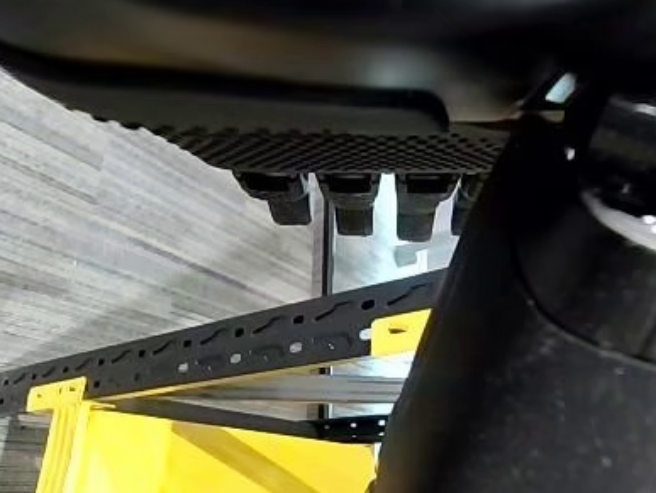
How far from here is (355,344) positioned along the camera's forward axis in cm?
31.9

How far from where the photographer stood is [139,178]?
0.774 m

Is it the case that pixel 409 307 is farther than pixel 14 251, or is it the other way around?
pixel 14 251

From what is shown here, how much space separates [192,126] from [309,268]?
0.927 m

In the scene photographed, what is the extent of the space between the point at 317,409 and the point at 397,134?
0.876 m

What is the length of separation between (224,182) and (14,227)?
0.319 m

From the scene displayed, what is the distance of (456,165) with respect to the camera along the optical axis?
0.265 feet

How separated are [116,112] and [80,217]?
69.5 cm

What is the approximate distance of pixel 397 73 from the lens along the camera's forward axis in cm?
5.2

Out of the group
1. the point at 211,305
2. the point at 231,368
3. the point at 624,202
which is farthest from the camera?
the point at 211,305

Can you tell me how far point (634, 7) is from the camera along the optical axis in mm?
41

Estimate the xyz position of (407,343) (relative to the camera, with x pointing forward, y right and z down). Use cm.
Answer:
(29.6, 4.8, 5.7)

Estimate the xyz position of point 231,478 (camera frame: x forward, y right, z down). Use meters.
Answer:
(0.560, -0.101, 0.249)

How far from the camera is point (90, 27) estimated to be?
52mm

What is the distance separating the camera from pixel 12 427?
602 millimetres

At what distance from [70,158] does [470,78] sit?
74.2 cm

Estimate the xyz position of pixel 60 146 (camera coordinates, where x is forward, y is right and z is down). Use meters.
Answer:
(0.700, -0.330, -0.124)

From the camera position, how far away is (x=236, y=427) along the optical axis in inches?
23.04

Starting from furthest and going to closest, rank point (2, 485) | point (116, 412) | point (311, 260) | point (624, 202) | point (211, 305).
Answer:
point (311, 260) > point (211, 305) > point (2, 485) > point (116, 412) > point (624, 202)

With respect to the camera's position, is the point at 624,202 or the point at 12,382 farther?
the point at 12,382

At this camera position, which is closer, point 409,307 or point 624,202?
point 624,202

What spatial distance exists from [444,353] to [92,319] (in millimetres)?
700

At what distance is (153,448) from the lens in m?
0.502
